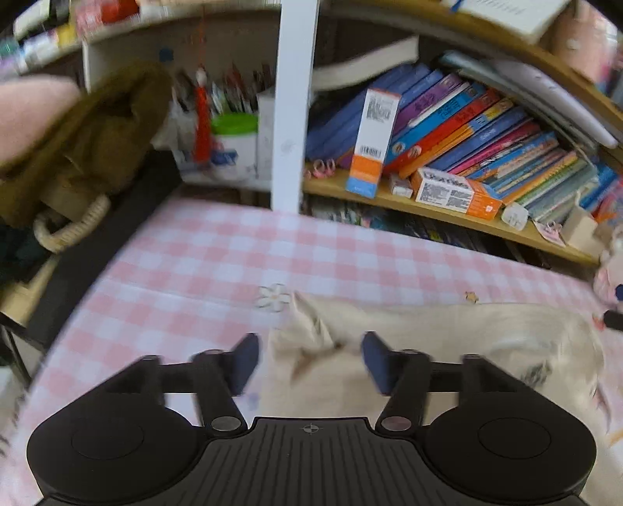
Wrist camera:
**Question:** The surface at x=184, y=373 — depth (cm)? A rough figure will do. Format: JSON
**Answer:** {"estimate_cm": 9}

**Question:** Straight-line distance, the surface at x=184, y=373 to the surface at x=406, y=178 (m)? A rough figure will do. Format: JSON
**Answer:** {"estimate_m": 0.43}

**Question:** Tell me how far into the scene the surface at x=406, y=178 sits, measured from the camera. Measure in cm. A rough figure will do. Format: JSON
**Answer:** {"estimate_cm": 42}

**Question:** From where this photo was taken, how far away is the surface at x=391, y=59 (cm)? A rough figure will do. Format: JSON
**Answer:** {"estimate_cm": 30}

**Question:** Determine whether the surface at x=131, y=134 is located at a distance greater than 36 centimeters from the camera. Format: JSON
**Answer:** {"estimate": false}

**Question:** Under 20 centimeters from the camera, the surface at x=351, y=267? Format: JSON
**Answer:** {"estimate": false}

